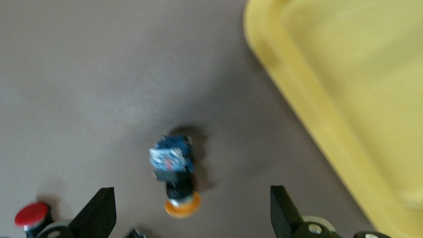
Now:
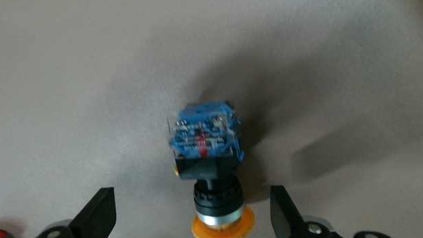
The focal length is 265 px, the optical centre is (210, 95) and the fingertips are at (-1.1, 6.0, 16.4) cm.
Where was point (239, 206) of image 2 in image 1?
[190, 195]
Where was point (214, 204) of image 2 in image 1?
[176, 195]
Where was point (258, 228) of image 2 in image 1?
[203, 206]
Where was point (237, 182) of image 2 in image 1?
[190, 181]
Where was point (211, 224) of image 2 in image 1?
[175, 205]
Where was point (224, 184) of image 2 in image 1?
[182, 184]
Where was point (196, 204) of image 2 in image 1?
[167, 194]
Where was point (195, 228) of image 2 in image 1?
[167, 207]
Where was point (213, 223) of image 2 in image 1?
[177, 204]
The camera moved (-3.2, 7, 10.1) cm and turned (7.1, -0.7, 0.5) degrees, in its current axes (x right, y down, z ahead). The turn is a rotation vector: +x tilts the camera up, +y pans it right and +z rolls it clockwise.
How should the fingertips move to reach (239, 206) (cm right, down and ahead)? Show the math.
Same point in image 1: (190, 195)
Lens distortion: small
Corrected for the turn = (190, 195) rotated by (-7.1, 0.7, -0.5) degrees = (193, 235)
Shift in x = 193 - 239 = -46 px
Pixels from centre = 193 - 210 = -17 px
Depth = (focal length * move right - pixels from centre * move ahead) / shift = (265 * (-3.2) - (-17) * 10.1) / (-46) = (-848 - (-171.7)) / (-46) = -676.3 / (-46) = 14.7 cm
Right of the camera = (x - centre x) * depth / focal length = (239 - 210) * 14.7 / 265 = 1.6 cm
Down from the camera = (y - centre y) * depth / focal length = (206 - 95) * 14.7 / 265 = 6.2 cm
Offset = (right, down, depth) - fingertips = (1.6, 6.2, 14.7) - (-1.1, 6.0, 16.4) = (2.7, 0.2, -1.7) cm
If I closed now, would that point be between the fingertips? maybe
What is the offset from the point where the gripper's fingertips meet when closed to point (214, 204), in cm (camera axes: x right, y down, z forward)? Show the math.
Same point in image 1: (176, 195)
Lens distortion: small
Corrected for the turn = (176, 195) rotated by (-7.1, 0.7, -0.5) degrees = (179, 235)
Shift in x = 179 - 214 = -35 px
Pixels from centre = 179 - 210 = -31 px
Depth = (focal length * move right - pixels from centre * move ahead) / shift = (265 * (-3.2) - (-31) * 10.1) / (-35) = (-848 - (-313.1)) / (-35) = -534.9 / (-35) = 15.3 cm
Right of the camera = (x - centre x) * depth / focal length = (214 - 210) * 15.3 / 265 = 0.2 cm
Down from the camera = (y - centre y) * depth / focal length = (204 - 95) * 15.3 / 265 = 6.3 cm
Offset = (right, down, depth) - fingertips = (0.2, 6.3, 15.3) - (-1.1, 6.0, 16.4) = (1.3, 0.3, -1.1) cm
If I closed now, would that point be between the fingertips? yes
